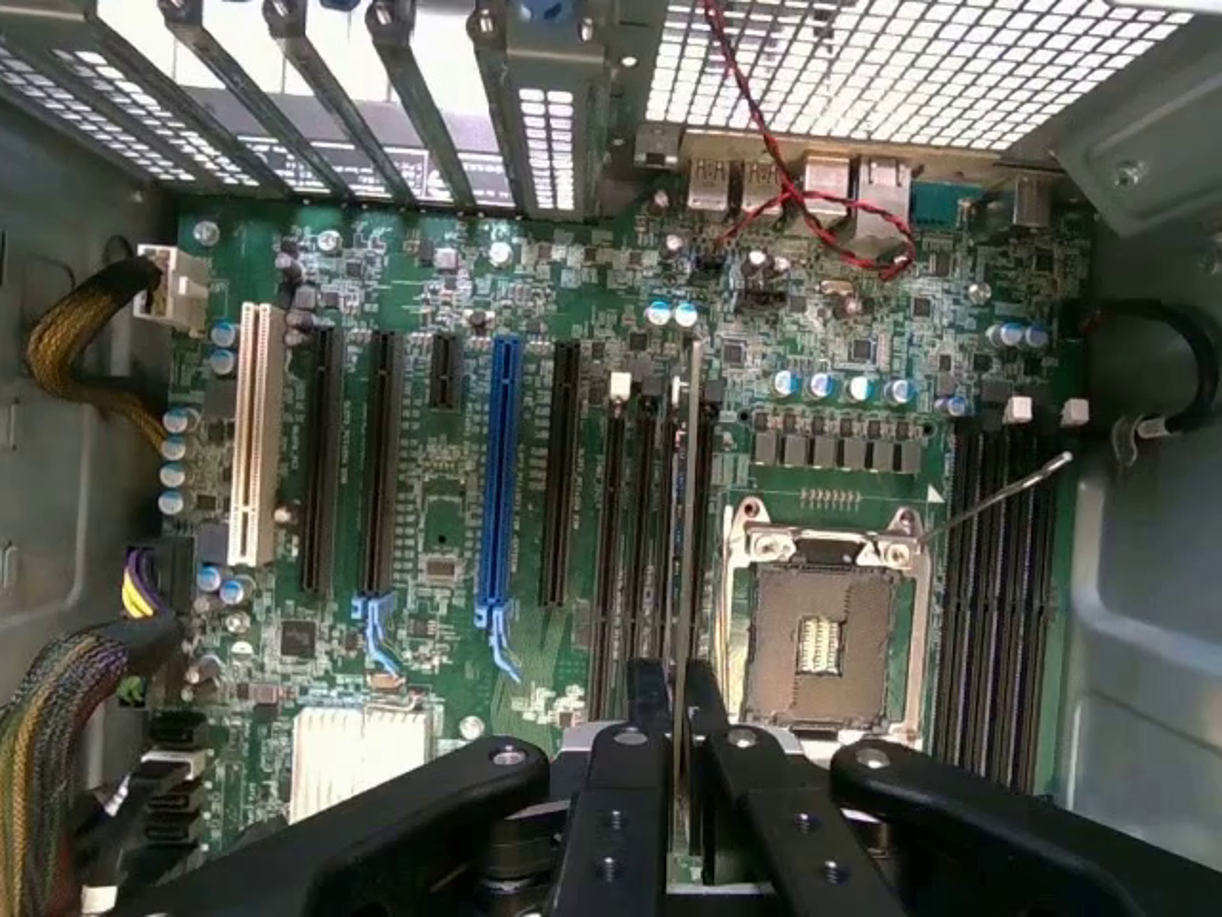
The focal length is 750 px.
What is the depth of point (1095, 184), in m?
0.213
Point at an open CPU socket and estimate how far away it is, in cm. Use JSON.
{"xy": [821, 621], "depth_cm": 26.6}
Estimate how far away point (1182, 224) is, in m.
0.224
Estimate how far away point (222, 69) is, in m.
0.167
